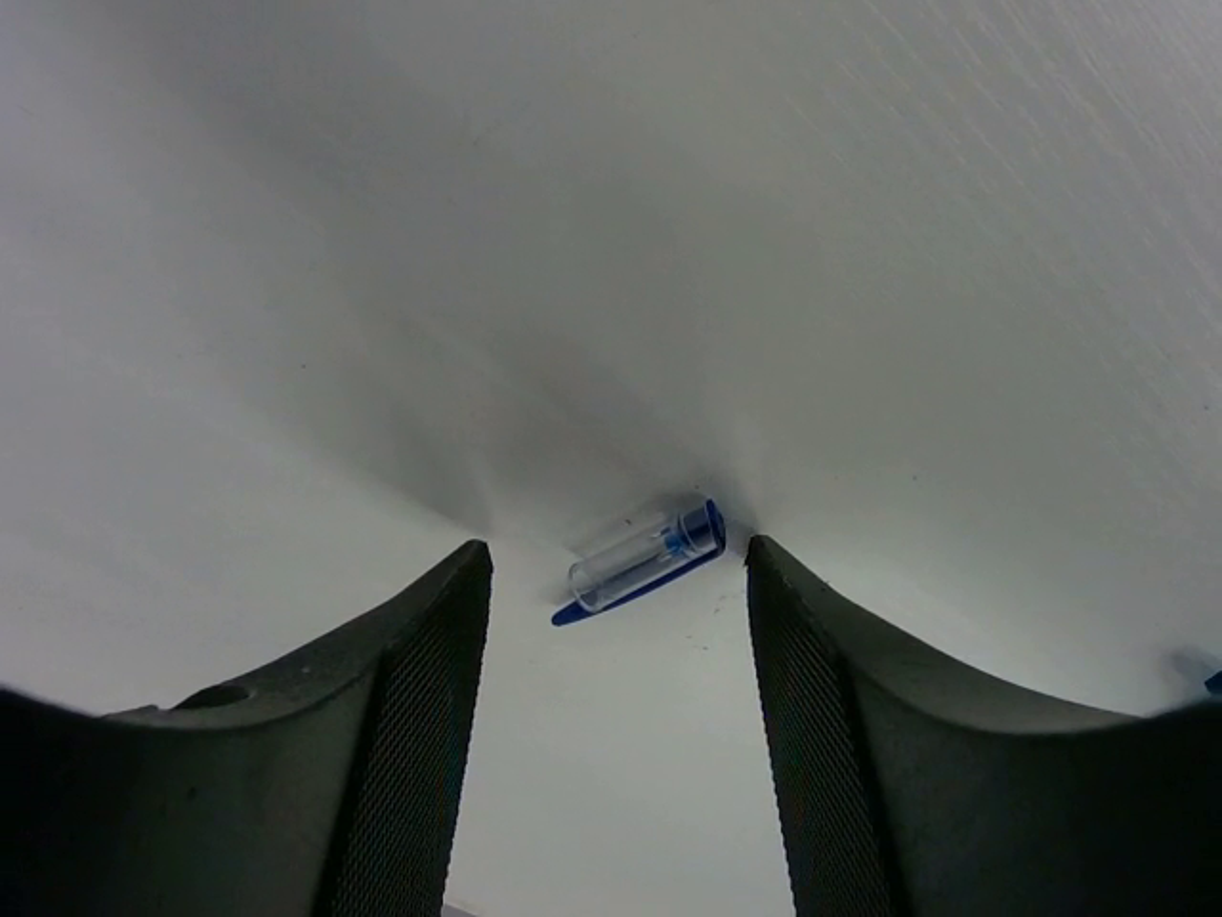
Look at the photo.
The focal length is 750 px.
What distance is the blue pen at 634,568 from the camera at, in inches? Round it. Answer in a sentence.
Looking through the camera, the blue pen at 634,568 is about 6 inches away.
